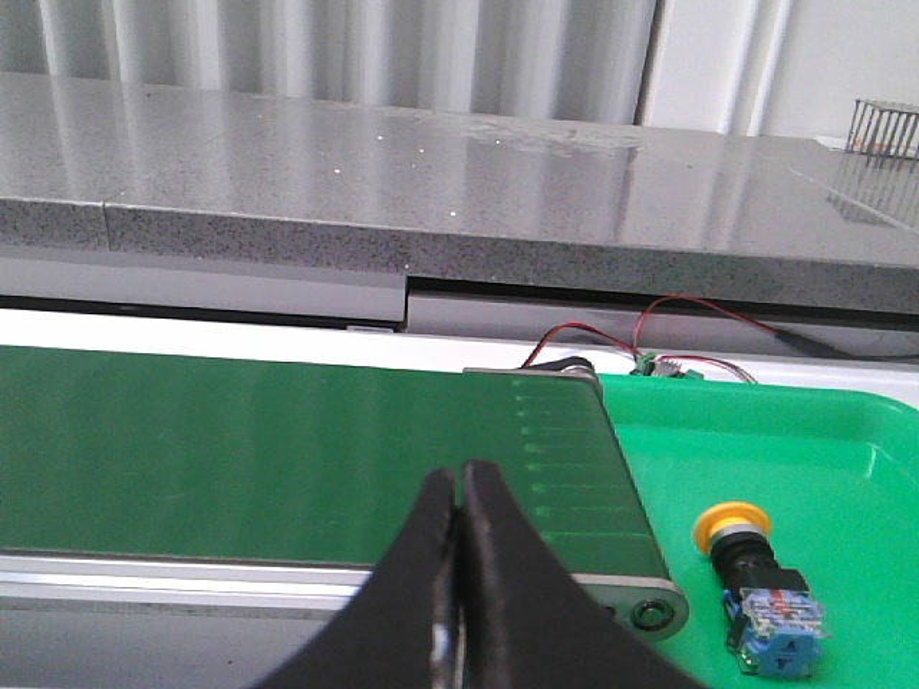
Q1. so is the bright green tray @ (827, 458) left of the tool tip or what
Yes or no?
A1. no

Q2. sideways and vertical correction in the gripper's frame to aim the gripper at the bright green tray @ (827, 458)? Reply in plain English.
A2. It's 240 millimeters to the right and 174 millimeters down.

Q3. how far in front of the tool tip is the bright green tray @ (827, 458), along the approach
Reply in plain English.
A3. Still 313 millimeters.

